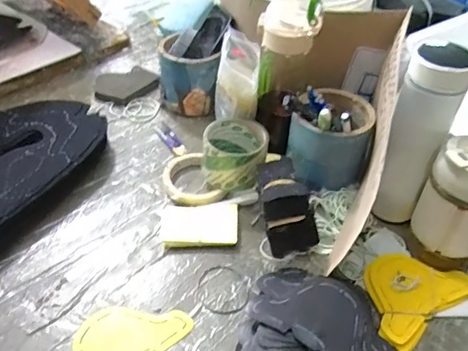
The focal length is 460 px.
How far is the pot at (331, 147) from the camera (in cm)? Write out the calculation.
Edges: (330, 88), (330, 189)
Real size ≈ 13.8 cm
Size in the image = 189 − 88 = 101 px
Distance = focal length × real size ÷ size in the image = 460 × 13.8 ÷ 101 = 62.9 cm
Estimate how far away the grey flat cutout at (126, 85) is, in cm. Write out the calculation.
Edges: (94, 93), (159, 78)
Real size ≈ 11.8 cm
Size in the image = √((159 − 94)² + (93 − 78)²) = 67 px
Distance = focal length × real size ÷ size in the image = 460 × 11.8 ÷ 67 = 81.0 cm
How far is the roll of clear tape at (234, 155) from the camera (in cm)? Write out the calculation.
Edges: (234, 118), (234, 191)
Real size ≈ 10.1 cm
Size in the image = 191 − 118 = 73 px
Distance = focal length × real size ÷ size in the image = 460 × 10.1 ÷ 73 = 63.6 cm
